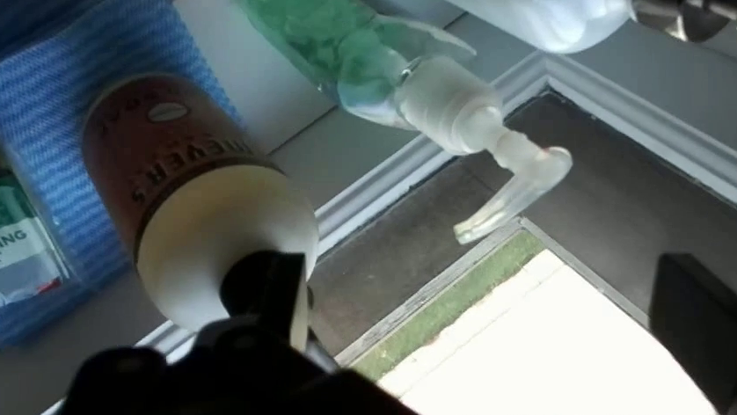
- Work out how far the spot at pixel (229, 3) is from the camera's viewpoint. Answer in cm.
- 29.9 cm.
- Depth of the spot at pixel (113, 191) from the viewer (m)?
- 0.245 m.
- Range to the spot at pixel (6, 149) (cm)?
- 27.7 cm.
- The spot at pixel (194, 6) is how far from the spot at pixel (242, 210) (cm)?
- 12.3 cm.
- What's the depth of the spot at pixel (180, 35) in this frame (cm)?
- 29.5 cm.
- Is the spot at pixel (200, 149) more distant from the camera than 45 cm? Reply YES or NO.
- NO.
